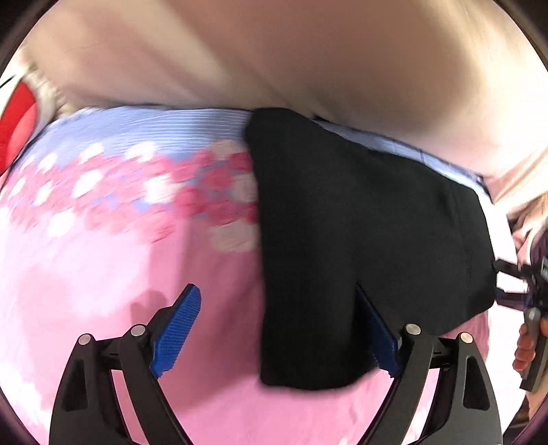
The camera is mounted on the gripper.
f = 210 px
| pixel of the pink sheet | (x=103, y=274) |
